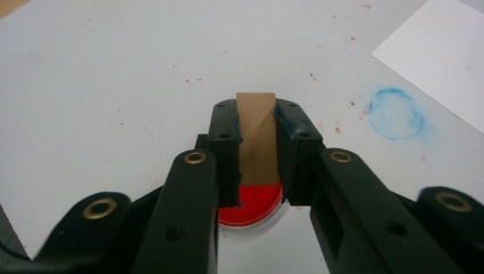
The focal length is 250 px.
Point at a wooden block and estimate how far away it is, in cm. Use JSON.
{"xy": [256, 104], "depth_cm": 10.6}
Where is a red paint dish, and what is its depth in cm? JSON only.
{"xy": [260, 196], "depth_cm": 18.8}
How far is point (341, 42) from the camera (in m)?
0.242
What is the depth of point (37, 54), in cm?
27.1
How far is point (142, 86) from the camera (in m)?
0.245
